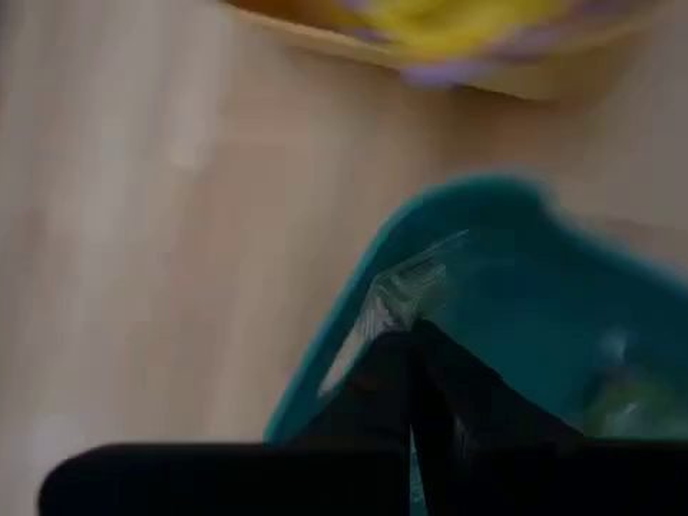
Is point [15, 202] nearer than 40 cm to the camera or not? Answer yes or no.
Yes
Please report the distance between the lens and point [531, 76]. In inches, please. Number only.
5.6
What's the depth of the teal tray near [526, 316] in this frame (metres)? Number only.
0.139
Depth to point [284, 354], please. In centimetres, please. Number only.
17.2
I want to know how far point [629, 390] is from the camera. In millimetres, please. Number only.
128
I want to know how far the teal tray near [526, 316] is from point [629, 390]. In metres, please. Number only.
0.034
